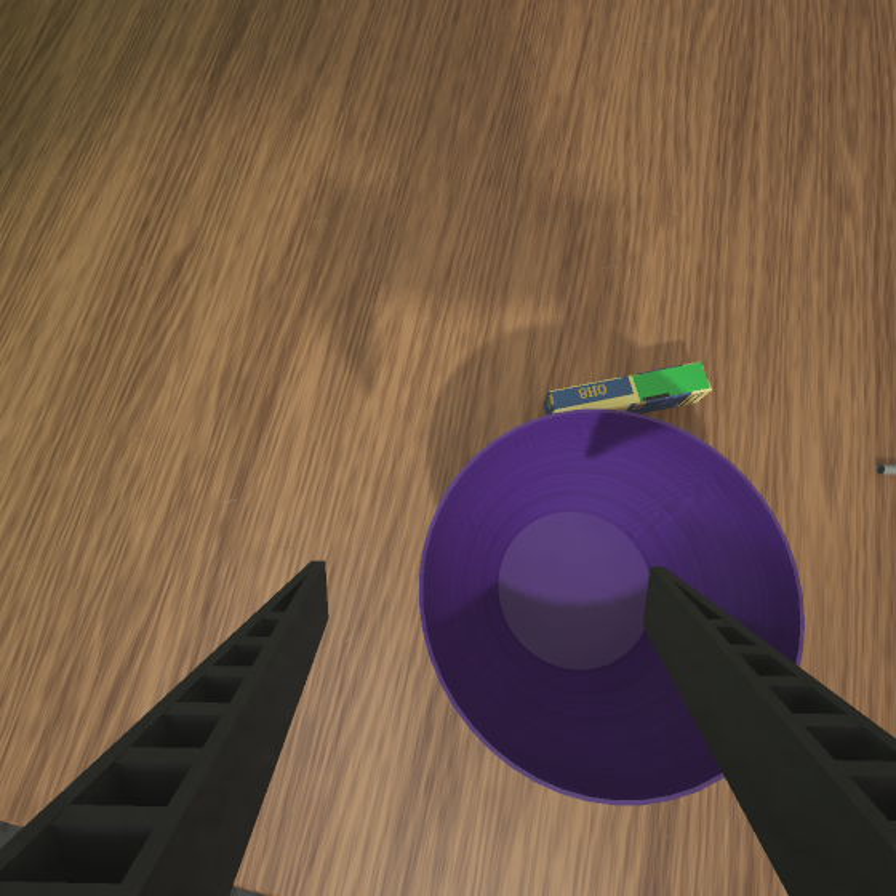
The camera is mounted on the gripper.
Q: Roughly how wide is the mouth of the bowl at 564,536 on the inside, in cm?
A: 11.8
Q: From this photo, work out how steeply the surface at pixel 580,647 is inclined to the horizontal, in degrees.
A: 0
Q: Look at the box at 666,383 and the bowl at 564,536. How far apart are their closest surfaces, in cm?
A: 2.3
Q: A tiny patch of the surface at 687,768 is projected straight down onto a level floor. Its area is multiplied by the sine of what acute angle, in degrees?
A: 17
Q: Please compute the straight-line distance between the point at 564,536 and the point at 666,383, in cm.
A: 8.0
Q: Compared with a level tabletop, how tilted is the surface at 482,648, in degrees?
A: 58
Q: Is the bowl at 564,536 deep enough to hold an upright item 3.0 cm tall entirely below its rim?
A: Yep.
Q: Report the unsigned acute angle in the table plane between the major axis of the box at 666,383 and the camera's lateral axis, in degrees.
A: 11
